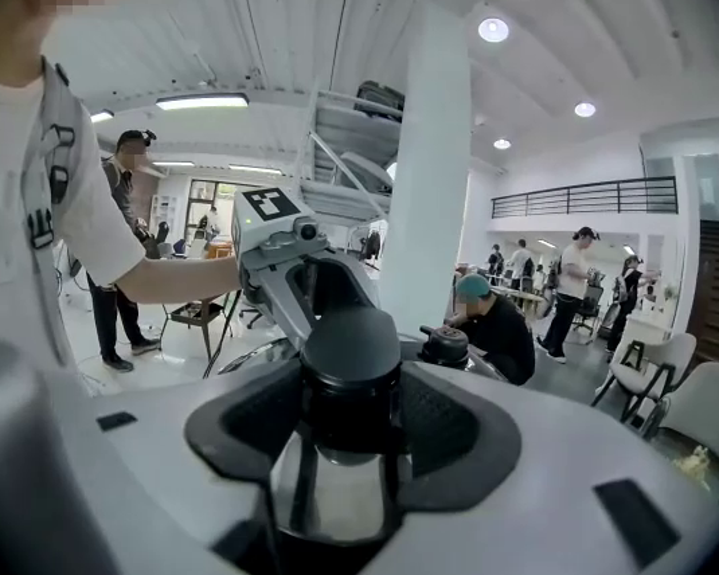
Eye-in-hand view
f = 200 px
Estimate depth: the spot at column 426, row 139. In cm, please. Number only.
64
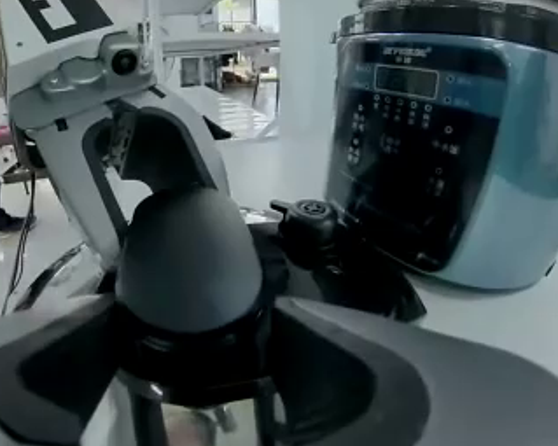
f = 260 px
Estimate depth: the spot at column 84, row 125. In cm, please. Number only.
12
